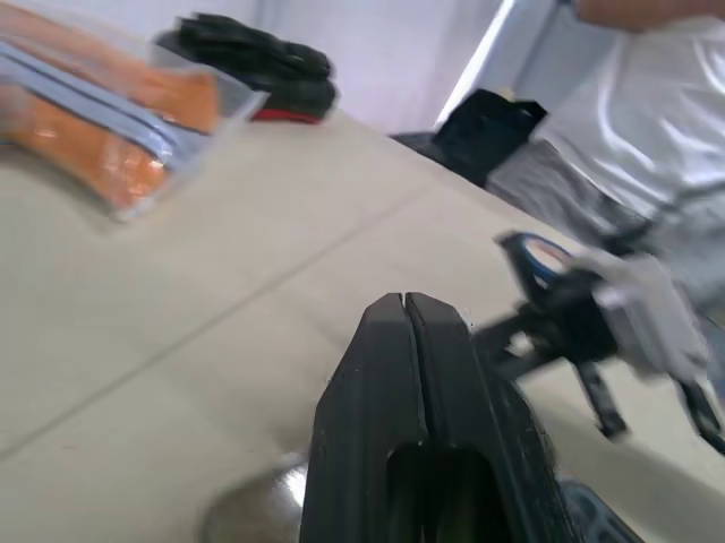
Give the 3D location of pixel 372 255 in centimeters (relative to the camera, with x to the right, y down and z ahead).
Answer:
(0.8, -1.9, 41.5)

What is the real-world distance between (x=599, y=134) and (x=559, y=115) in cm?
9.1

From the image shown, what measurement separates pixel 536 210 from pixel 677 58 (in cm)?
39.0

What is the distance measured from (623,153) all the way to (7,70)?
0.927 meters

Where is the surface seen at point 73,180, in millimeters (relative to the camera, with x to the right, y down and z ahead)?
(-221, -73, 332)

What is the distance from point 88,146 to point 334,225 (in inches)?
8.37

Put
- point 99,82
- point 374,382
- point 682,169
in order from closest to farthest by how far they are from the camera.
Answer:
point 374,382 < point 99,82 < point 682,169

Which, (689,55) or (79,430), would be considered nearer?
(79,430)

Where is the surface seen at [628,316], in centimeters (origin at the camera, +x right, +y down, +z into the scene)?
(11.2, 1.7, 18.6)

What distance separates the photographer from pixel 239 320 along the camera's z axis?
0.285 m

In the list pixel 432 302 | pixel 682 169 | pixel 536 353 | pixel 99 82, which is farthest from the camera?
pixel 682 169

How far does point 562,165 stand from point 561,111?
0.401ft

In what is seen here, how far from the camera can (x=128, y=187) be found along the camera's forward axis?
0.323 m

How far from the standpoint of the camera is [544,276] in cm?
24.8

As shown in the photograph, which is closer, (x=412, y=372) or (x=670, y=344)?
(x=412, y=372)

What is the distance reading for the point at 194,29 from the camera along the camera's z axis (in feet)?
1.743

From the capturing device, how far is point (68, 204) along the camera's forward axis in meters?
0.311

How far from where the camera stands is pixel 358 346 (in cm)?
7.3

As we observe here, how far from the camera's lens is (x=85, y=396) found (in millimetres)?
208

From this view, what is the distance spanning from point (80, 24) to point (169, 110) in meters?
0.133

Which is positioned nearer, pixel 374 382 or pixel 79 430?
pixel 374 382

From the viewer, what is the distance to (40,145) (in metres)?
0.314

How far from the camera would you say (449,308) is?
8.2cm
